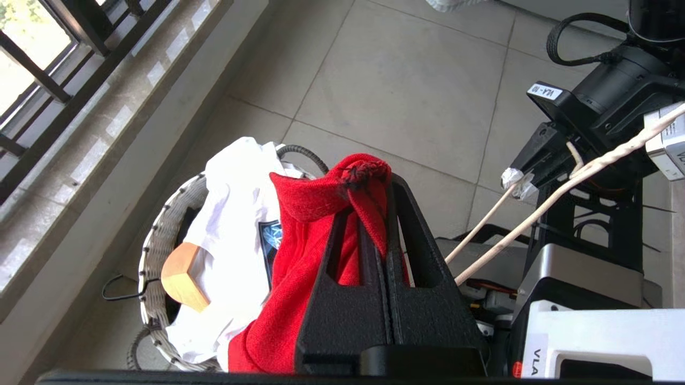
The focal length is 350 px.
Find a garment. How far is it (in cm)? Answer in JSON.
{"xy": [234, 230], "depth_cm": 60.3}
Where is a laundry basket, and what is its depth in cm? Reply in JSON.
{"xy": [189, 197], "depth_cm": 64.3}
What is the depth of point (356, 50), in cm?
122.9
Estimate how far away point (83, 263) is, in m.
0.770
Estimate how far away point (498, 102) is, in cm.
118.3
